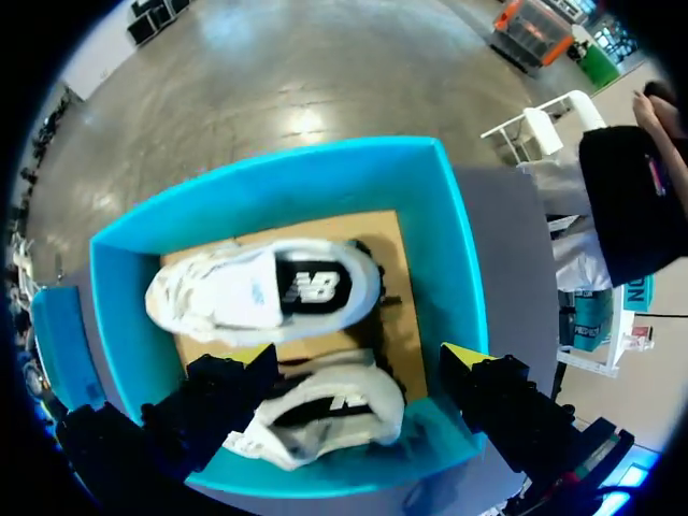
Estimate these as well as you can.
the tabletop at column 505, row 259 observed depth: 30.9 centimetres
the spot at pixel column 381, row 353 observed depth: 27.5 centimetres
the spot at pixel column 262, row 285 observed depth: 15.0 centimetres
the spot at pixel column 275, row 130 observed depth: 107.0 centimetres
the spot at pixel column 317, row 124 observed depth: 109.7 centimetres
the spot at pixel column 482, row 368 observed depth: 7.4 centimetres
